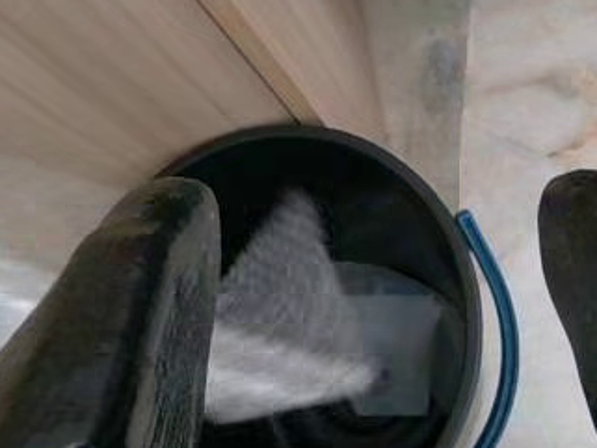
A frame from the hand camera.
point column 458, row 39-point column 80, row 4 closer to camera - point column 80, row 4
point column 244, row 45 depth estimate - 17.1 inches
farther of point column 557, row 207 and point column 170, row 129 - point column 170, row 129
point column 62, row 26 camera depth - 15.3 inches
estimated depth of point column 311, row 12 - 22.6 inches
dist point column 170, row 129 to point column 458, row 39 - 16.8 inches
